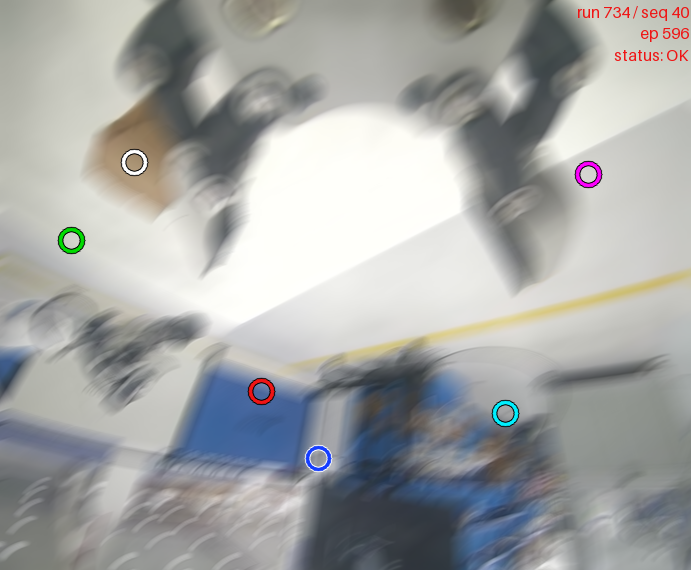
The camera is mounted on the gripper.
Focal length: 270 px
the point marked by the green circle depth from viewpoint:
0.55 m
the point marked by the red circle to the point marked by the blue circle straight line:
1.06 m
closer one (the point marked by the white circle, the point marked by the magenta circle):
the point marked by the white circle
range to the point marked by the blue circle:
3.21 m
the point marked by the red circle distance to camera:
3.29 m
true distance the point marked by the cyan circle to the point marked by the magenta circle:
4.09 m
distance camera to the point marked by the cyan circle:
3.82 m
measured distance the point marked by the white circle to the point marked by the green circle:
0.49 m
